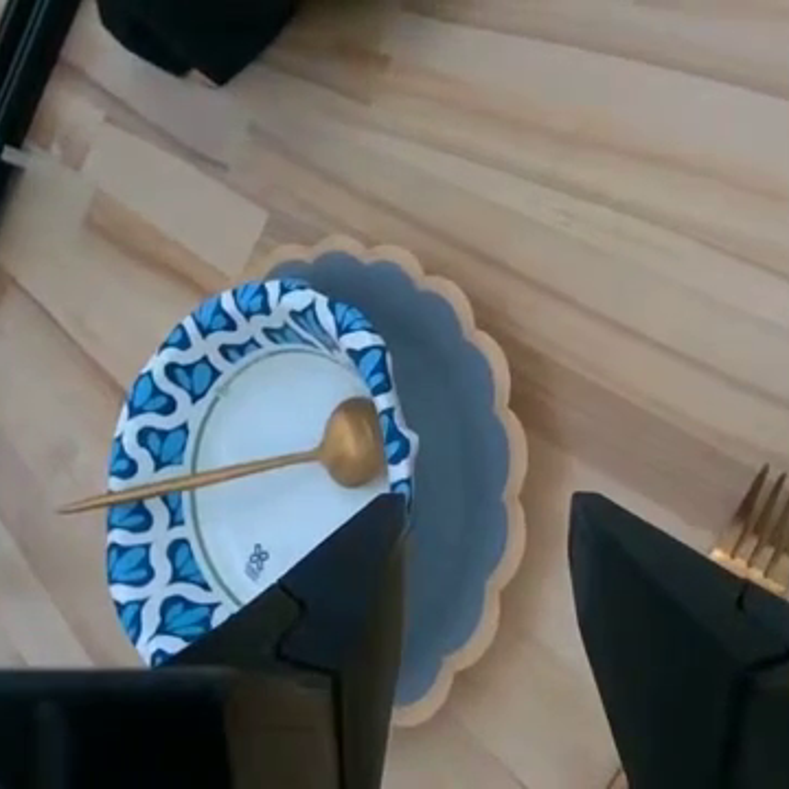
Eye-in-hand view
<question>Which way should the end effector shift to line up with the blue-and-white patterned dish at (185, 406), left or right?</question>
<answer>left</answer>
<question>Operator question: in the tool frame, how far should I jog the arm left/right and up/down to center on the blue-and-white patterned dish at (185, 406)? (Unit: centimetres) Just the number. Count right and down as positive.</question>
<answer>-13.3, 7.1</answer>
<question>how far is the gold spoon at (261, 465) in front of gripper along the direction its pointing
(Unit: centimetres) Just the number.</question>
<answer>20.9</answer>
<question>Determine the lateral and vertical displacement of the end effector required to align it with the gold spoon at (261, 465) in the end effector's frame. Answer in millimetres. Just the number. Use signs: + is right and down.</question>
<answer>-89, 89</answer>
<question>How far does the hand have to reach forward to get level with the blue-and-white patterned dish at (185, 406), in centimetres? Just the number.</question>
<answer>23.7</answer>
